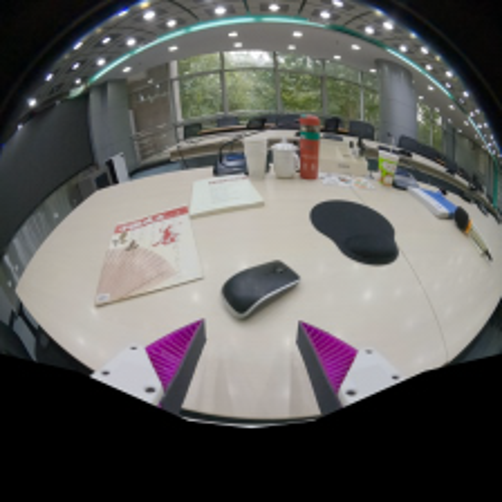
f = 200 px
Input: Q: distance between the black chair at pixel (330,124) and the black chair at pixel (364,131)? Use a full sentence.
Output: Between the black chair at pixel (330,124) and the black chair at pixel (364,131), the distance is 674 mm.
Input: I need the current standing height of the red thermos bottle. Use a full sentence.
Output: The red thermos bottle rises 207 mm from the tabletop.
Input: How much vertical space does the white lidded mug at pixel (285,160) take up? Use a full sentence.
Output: As it sits, the white lidded mug at pixel (285,160) is 114 mm tall.
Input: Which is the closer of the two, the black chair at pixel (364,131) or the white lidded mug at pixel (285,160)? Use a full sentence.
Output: Of the black chair at pixel (364,131) and the white lidded mug at pixel (285,160), the camera is closer to the white lidded mug.
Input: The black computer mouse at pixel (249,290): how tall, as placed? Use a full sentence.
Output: The black computer mouse at pixel (249,290) stands 26 mm high.
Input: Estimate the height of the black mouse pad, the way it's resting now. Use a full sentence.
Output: In this pose, the height of the black mouse pad is 17 mm.
